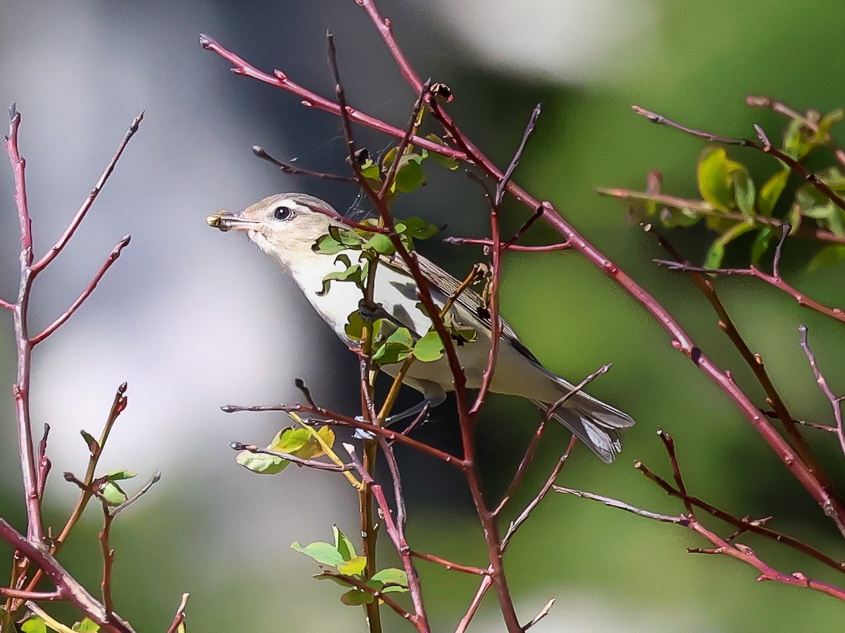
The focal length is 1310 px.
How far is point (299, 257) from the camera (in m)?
0.409
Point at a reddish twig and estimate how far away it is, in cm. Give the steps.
Position in the image: (21, 336)
Edges: (14, 106), (34, 541)
Size in the image = √((34 − 14)² + (541 − 106)²) = 435 px
Real size ≈ 9.8 cm
Distance from the camera = focal length × real size ÷ size in the image = 1310 × 9.8 ÷ 435 = 29.5 cm
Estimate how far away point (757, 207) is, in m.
0.278
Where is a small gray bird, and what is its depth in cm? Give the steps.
Position in the image: (400, 301)
Edges: (217, 214), (620, 439)
Size in the image = √((620 − 217)² + (439 − 214)²) = 462 px
Real size ≈ 14.7 cm
Distance from the camera = focal length × real size ÷ size in the image = 1310 × 14.7 ÷ 462 = 41.7 cm
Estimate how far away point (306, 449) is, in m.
0.291
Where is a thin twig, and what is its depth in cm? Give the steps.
Position in the image: (88, 199)
Edges: (35, 273), (142, 111)
Size in the image = √((142 − 35)² + (273 − 111)²) = 194 px
Real size ≈ 4.5 cm
Distance from the camera = focal length × real size ÷ size in the image = 1310 × 4.5 ÷ 194 = 30.4 cm
